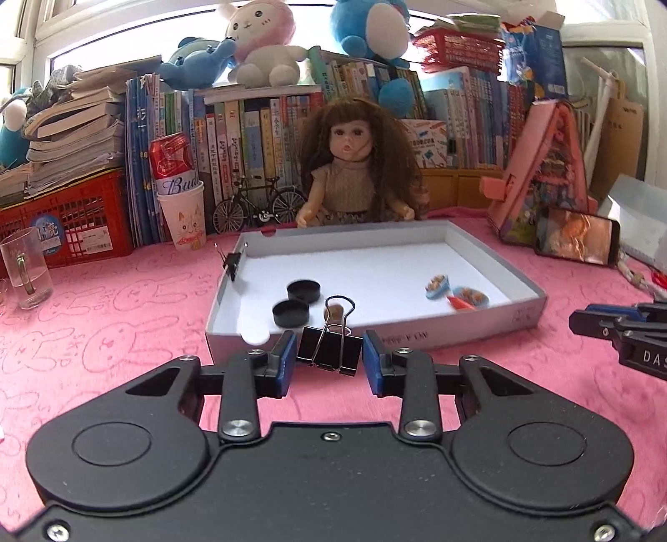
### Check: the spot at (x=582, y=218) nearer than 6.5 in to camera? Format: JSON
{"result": false}

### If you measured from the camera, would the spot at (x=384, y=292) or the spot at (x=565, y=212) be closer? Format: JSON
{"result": "spot at (x=384, y=292)"}

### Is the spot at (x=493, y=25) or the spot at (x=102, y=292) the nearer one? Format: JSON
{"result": "spot at (x=102, y=292)"}

